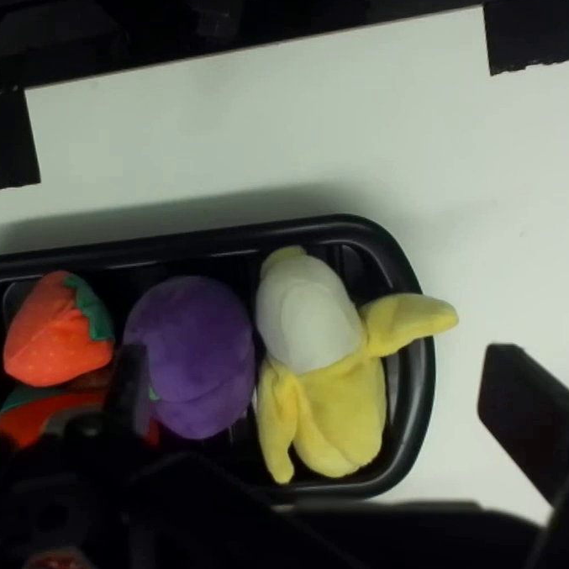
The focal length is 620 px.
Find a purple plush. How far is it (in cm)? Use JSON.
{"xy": [194, 343], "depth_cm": 28.2}
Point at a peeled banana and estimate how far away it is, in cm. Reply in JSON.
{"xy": [334, 402], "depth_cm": 28.8}
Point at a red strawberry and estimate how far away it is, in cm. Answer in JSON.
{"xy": [58, 330], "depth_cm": 29.7}
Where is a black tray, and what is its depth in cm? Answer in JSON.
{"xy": [173, 243], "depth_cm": 31.5}
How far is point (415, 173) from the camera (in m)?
0.326
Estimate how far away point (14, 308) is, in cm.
34.5
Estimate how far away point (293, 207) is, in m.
0.335
